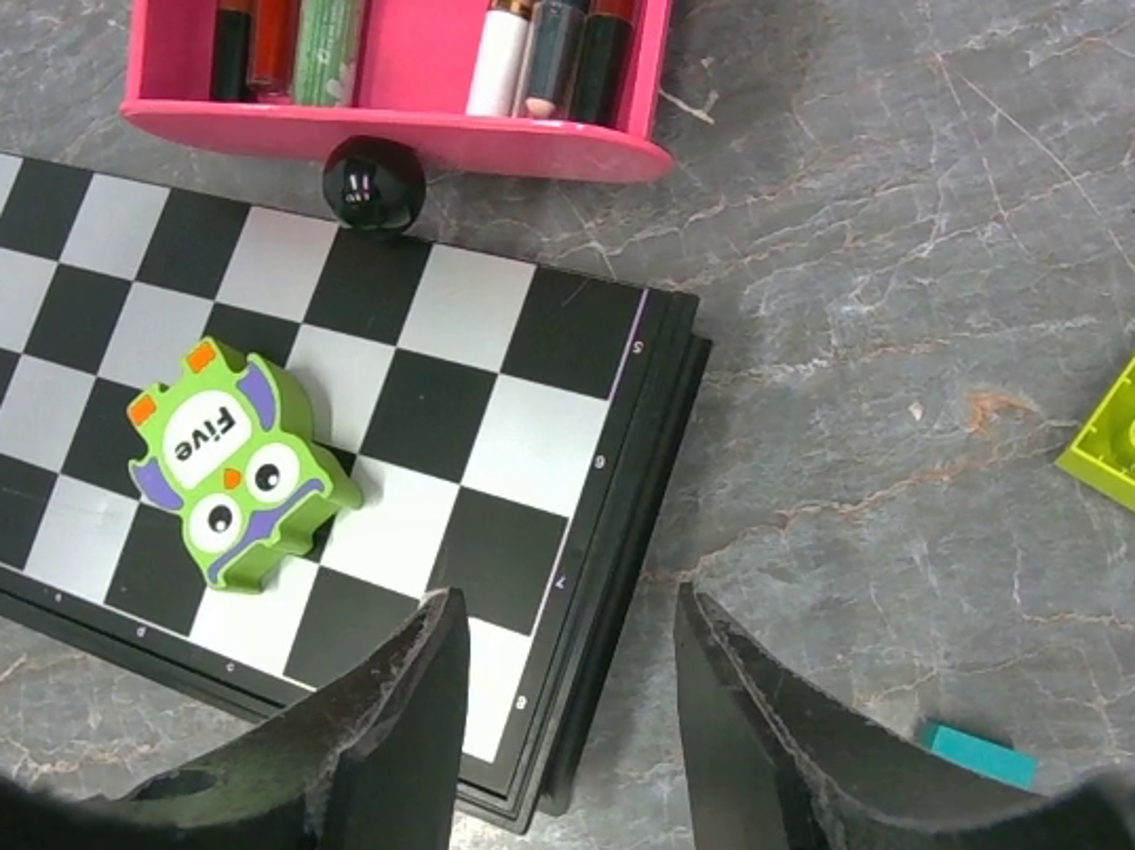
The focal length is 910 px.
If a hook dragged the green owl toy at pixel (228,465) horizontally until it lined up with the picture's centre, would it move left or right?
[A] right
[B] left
[A] right
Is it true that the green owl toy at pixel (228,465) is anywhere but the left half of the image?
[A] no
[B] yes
[A] no
